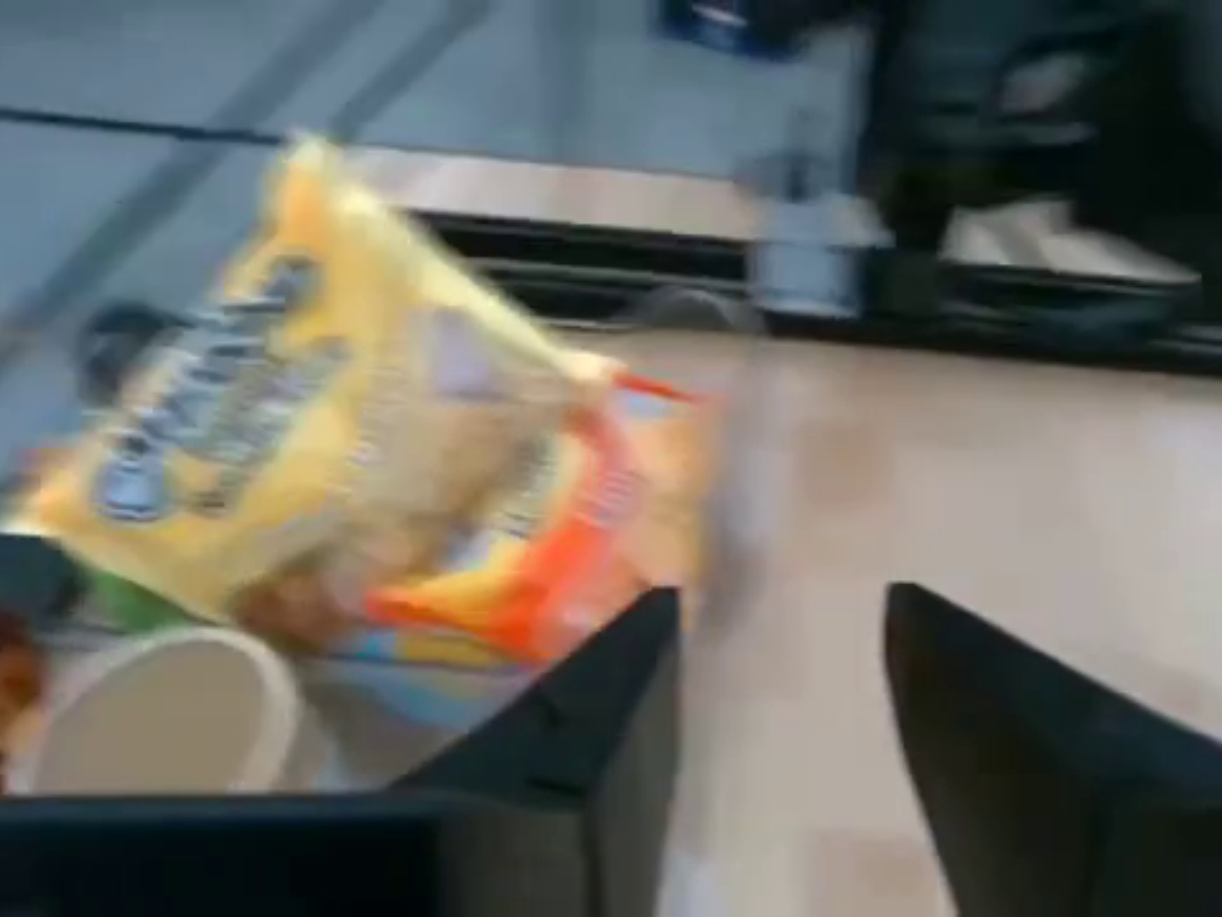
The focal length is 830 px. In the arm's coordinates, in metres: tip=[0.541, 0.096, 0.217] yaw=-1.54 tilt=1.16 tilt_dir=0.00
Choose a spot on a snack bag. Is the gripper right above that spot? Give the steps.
Snack bag: at (362, 459)
Going straight down, the gripper lands: below the picture
Gap right in the picture ≈ -0.110 m
Gap up in the picture ≈ 0.121 m
Picture right, in the arm's axes = (cos(yaw), sin(yaw)) = (cos(-1.54), sin(-1.54)) = (0.031, -1.000)
Picture up, in the arm's axes = (-sin(yaw), cos(yaw)) = (1.000, 0.031)
Move = gap right * picture right + gap up * picture up = -0.110 * (0.031, -1.000) + 0.121 * (1.000, 0.031) = (0.118, 0.114) m
Goal = tip + move = (0.541, 0.096) + (0.118, 0.114) = (0.659, 0.210) m
Distance to move = sqrt(0.118^2 + 0.114^2) = 0.164 m
Lined up (within 0.02 m)? 0.164 >= 0.02, so no
